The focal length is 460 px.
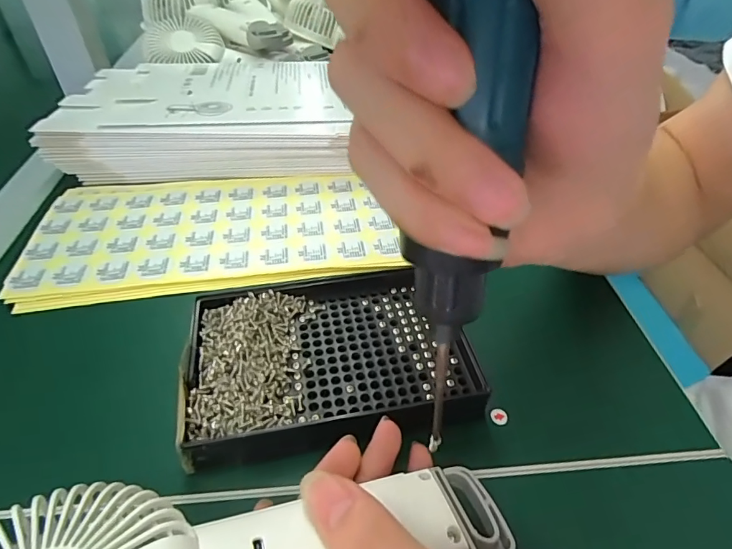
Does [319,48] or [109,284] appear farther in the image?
[319,48]

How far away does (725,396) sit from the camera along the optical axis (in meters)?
0.342

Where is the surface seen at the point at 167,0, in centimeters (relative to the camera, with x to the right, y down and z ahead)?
(-22.0, -30.3, 50.6)

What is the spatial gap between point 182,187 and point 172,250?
0.081 metres

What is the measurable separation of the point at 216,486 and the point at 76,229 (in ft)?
0.734

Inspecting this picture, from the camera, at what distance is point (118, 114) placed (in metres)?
0.369

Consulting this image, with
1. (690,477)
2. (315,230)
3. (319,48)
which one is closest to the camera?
(690,477)

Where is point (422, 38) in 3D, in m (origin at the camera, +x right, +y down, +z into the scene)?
(0.012, -0.049, 0.094)

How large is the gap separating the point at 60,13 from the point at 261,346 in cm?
41.8

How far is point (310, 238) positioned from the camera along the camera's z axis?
32.1cm

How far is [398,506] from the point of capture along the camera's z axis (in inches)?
6.32

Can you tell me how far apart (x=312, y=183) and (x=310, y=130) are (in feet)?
0.135

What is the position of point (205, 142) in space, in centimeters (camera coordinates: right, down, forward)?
(-12.6, -10.4, 36.1)

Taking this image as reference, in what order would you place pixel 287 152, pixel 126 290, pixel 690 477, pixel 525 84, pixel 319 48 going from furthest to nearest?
pixel 319 48 → pixel 287 152 → pixel 126 290 → pixel 690 477 → pixel 525 84

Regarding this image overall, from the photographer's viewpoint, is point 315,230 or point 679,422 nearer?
point 679,422

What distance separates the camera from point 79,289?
28.4 cm

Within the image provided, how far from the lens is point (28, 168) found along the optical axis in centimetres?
36.9

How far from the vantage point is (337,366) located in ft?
0.755

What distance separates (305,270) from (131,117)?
20.0cm

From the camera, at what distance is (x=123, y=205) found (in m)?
0.348

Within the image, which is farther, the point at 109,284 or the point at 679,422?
the point at 109,284

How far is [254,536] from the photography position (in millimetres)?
146

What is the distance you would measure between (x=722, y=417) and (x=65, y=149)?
52.9 cm
